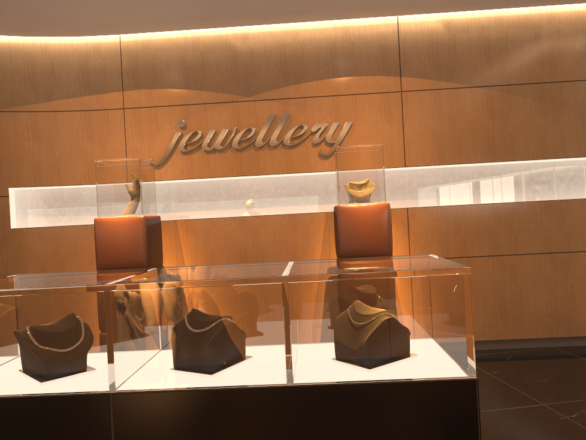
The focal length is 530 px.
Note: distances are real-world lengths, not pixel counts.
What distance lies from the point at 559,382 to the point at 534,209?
1720 mm

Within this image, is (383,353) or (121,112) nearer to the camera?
(383,353)

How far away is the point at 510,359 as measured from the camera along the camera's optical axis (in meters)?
4.91

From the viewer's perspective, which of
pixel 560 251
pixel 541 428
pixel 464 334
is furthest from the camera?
pixel 560 251

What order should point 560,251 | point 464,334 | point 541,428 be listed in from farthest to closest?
point 560,251
point 541,428
point 464,334

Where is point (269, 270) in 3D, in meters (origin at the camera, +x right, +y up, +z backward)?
(-0.09, -0.19, -2.04)

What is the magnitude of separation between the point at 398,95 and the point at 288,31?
1259 mm

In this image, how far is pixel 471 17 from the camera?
521 cm

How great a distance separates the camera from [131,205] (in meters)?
4.58

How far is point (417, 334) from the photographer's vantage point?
5.89 ft

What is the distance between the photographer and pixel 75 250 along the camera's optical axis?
17.5ft

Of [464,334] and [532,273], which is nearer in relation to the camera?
[464,334]

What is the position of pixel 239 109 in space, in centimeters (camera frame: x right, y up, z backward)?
(-54, 111, -531)

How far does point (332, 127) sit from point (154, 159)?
5.95ft

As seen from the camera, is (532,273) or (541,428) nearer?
(541,428)

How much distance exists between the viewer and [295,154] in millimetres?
5292

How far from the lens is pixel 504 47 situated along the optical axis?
5.20 metres

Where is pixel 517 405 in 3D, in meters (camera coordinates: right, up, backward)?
(1.59, -1.32, -3.78)

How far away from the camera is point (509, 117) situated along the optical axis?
520 centimetres

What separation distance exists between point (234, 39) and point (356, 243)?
245cm

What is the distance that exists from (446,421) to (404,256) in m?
0.76

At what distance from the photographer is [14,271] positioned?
5.22 meters

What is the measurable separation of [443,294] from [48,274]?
5.50ft
